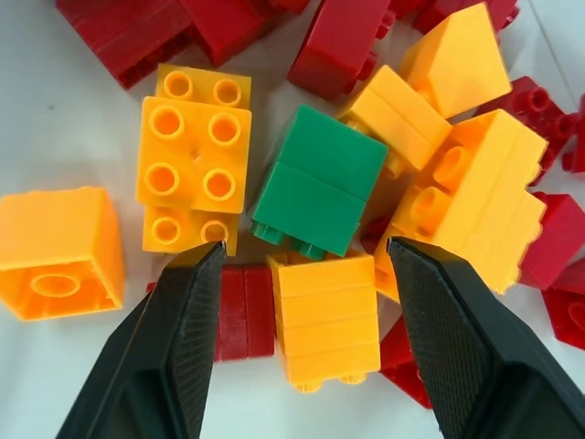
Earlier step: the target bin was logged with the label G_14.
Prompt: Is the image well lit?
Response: Yes, the scene is bright and the objects are easy to make out.

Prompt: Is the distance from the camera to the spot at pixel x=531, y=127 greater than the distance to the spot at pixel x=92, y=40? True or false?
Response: true

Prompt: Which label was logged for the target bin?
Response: The target bin was logged as G_14.

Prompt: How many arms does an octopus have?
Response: An octopus has eight arms.

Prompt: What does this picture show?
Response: It shows red, yellow and green toy building bricks on a pale surface, with two dark gripper fingers reaching in from the bottom.

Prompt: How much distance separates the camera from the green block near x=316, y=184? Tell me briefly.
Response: Maybe 0.111 meters.

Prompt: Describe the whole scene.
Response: Toy building bricks in red, yellow-orange and green are scattered over a whitish surface, some of them joined together. Two black gripper fingers come in from the bottom edge, with a yellow stack of bricks between them.

